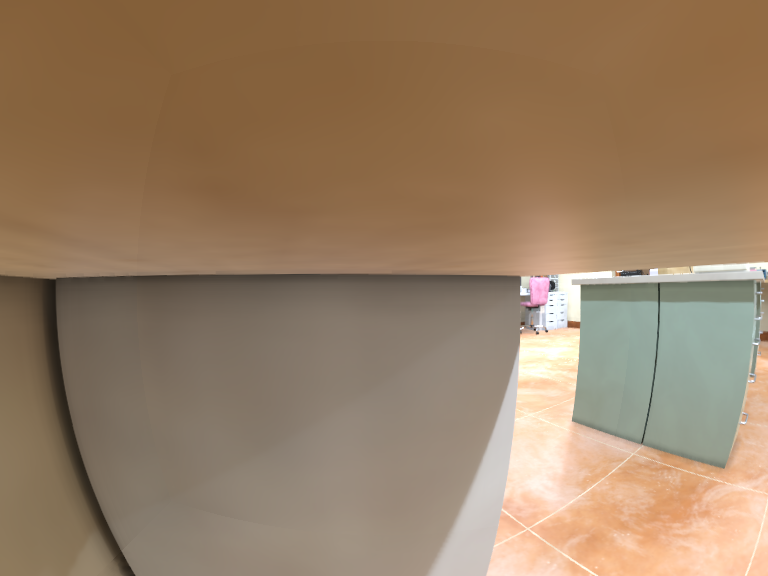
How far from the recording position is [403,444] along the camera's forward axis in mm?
332

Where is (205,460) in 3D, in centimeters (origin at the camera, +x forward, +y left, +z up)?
(25.5, 18.4, -17.8)

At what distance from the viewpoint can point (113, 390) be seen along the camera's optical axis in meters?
0.22

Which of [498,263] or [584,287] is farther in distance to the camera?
[584,287]

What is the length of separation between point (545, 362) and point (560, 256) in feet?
11.31

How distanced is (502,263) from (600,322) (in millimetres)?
1652

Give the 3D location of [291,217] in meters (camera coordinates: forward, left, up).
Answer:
(0.072, 0.022, 0.017)

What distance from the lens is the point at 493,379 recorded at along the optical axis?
0.38 m

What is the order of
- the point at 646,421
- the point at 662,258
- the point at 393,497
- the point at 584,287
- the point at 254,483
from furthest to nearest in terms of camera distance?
the point at 584,287
the point at 646,421
the point at 393,497
the point at 254,483
the point at 662,258

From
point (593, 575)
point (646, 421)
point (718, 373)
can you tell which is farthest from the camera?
point (646, 421)

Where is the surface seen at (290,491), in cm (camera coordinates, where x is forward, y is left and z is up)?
(28.5, 10.2, -22.3)

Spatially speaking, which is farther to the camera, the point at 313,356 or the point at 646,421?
the point at 646,421

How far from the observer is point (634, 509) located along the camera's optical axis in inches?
26.57

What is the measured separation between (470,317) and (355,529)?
0.994 ft

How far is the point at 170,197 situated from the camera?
0.05m

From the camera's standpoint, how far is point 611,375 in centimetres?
133.2

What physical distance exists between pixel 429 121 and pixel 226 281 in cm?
28.6

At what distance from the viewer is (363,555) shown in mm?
311

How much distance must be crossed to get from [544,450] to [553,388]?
1.08 meters

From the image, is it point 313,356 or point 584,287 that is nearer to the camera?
point 313,356

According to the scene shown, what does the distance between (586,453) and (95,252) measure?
174.4 centimetres

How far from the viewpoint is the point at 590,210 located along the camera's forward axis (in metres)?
0.06

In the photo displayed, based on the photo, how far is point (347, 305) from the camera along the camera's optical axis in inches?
12.32
